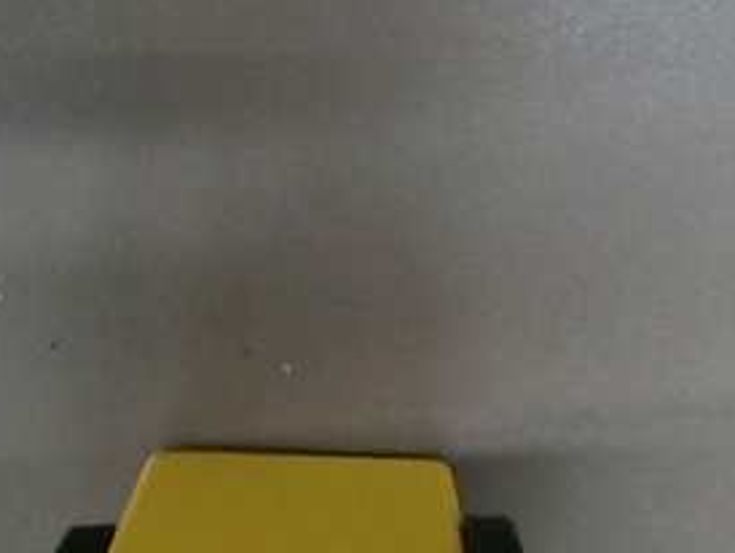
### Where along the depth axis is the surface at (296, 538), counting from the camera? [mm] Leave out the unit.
146

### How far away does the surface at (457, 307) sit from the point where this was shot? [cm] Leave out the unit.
16.5

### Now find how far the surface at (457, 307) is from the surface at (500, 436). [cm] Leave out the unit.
2.3

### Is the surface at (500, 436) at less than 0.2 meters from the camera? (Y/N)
Y

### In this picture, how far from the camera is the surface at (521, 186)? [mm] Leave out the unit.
159

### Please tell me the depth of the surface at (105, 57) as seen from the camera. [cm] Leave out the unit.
15.3

